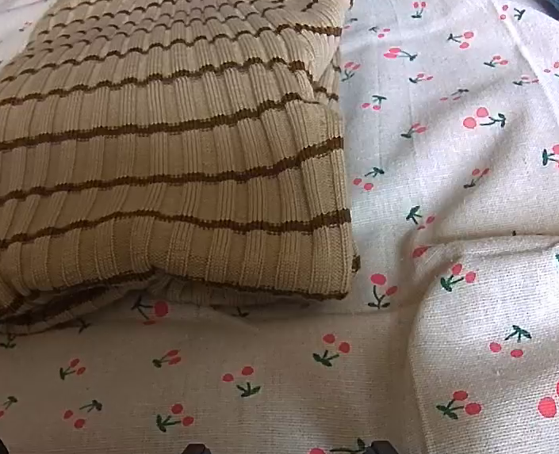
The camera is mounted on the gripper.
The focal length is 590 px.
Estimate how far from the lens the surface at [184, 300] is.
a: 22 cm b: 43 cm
a
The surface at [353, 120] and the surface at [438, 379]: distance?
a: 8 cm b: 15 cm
b
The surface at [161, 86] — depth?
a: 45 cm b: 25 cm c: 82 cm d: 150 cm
b
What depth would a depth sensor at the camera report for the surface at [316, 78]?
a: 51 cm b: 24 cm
b
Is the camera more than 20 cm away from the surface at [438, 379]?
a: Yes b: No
b
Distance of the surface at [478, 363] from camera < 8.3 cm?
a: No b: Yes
a
